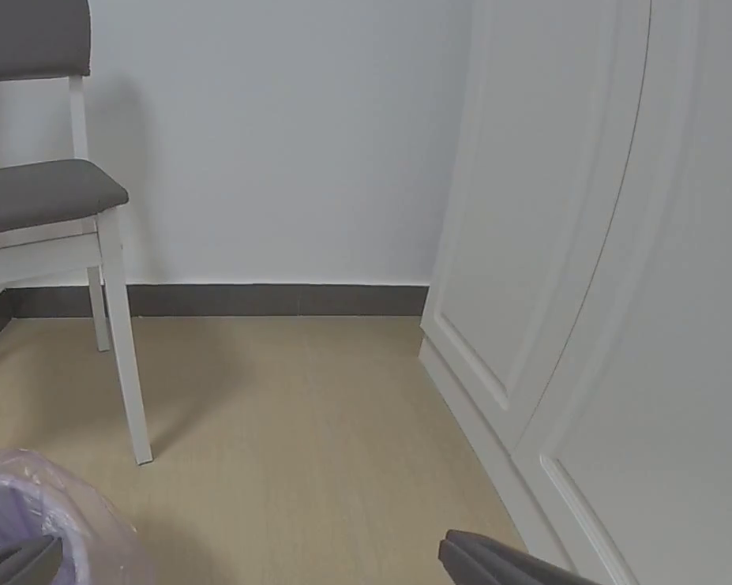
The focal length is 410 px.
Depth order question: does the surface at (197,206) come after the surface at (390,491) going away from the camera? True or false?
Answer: true
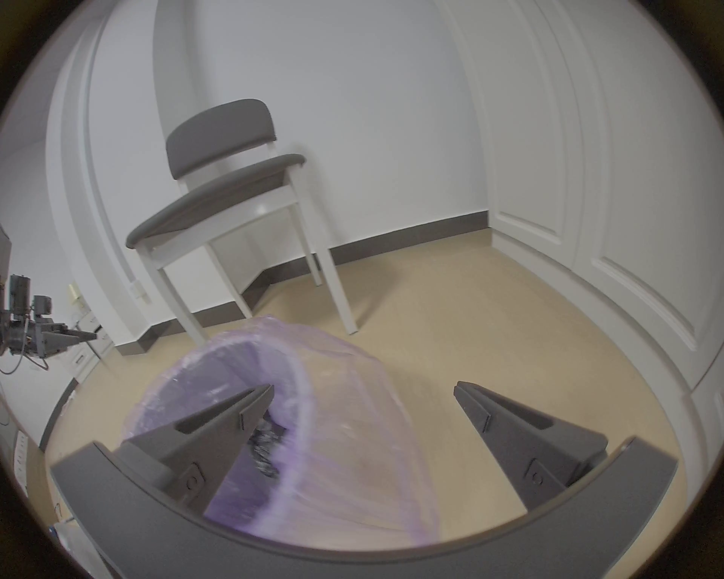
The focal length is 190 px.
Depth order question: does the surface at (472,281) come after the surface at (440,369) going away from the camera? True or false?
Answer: true
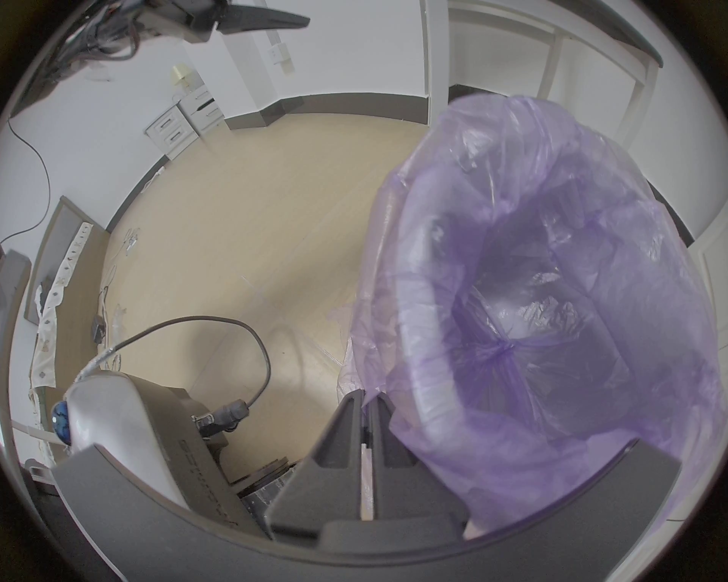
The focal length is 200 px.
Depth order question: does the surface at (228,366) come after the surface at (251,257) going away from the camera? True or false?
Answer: false
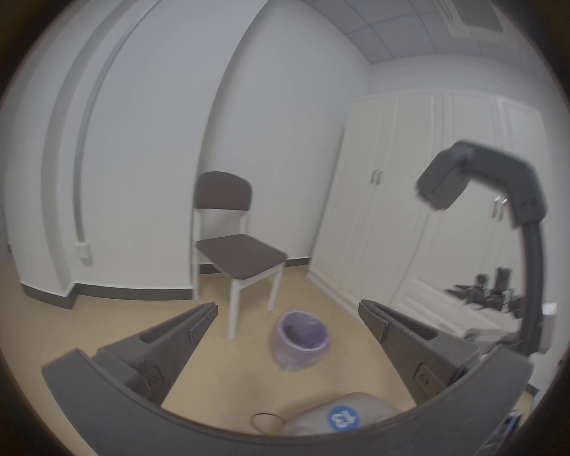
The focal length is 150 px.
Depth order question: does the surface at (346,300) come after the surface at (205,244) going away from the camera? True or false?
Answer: true
